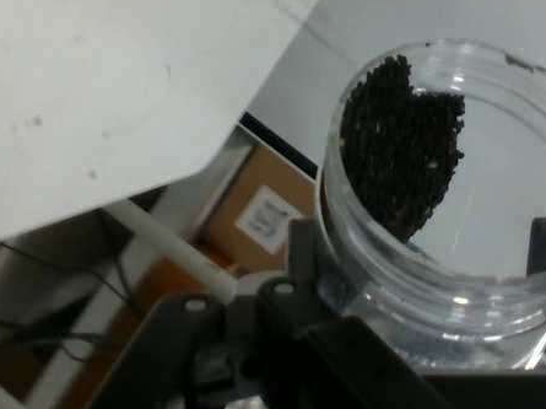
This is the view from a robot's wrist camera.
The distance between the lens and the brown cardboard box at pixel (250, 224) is 1416 millimeters.
